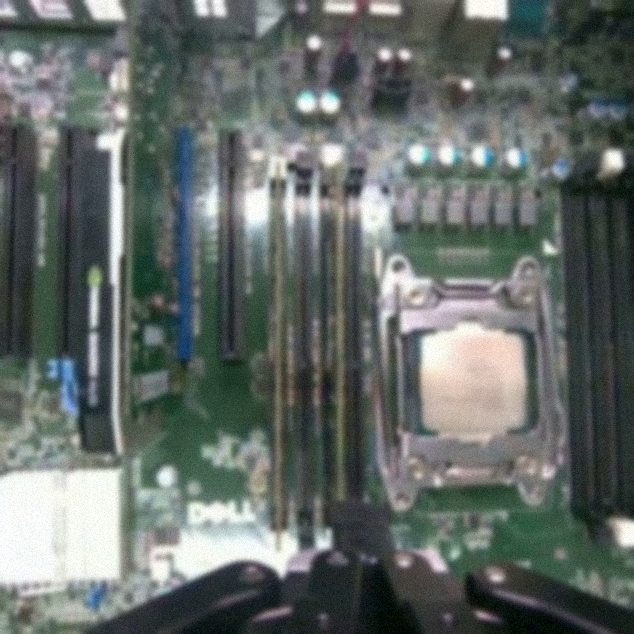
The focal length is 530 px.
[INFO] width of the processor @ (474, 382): 4 cm
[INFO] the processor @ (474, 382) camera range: 21 cm
